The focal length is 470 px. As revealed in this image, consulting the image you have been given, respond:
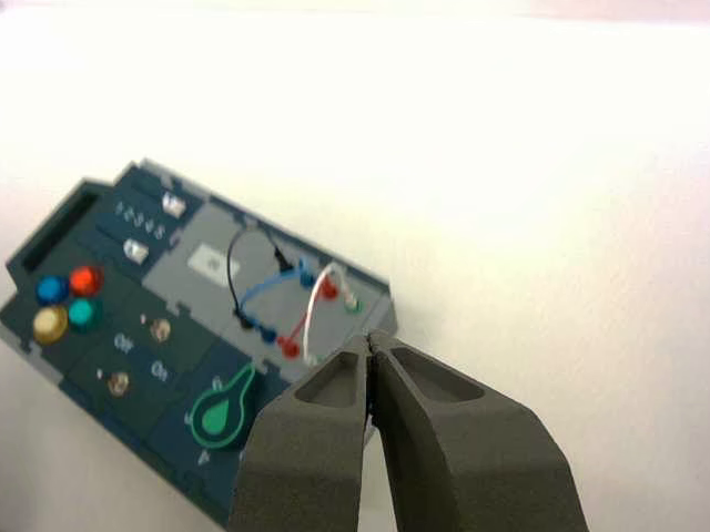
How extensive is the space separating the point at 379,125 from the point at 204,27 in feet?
1.16

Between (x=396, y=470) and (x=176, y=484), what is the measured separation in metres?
0.30

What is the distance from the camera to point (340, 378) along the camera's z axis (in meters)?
0.10

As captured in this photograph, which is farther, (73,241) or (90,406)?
(73,241)

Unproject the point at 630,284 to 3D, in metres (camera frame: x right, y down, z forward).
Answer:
(0.267, 0.018, 0.462)

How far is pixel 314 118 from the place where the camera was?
60.4 centimetres

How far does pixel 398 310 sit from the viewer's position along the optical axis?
0.47 m

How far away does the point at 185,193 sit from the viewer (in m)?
0.46

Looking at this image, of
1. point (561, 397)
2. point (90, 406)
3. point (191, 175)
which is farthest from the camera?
point (191, 175)

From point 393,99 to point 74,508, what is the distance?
56.6 cm

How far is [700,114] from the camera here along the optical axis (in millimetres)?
539

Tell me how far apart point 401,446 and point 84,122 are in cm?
71.9

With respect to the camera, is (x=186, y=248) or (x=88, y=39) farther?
(x=88, y=39)

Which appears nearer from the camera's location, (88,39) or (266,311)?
(266,311)

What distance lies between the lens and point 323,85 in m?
0.63

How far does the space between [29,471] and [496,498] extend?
21.18 inches

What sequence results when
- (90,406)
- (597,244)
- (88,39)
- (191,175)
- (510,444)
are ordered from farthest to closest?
1. (88,39)
2. (191,175)
3. (597,244)
4. (90,406)
5. (510,444)

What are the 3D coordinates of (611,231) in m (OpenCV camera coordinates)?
(0.263, -0.036, 0.489)

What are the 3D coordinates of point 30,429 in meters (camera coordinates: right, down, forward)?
(-0.332, 0.168, 0.470)

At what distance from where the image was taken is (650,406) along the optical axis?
0.41 metres

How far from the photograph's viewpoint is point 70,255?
44.9 centimetres

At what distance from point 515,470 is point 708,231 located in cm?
52.8

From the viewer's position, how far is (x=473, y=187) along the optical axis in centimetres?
52.9
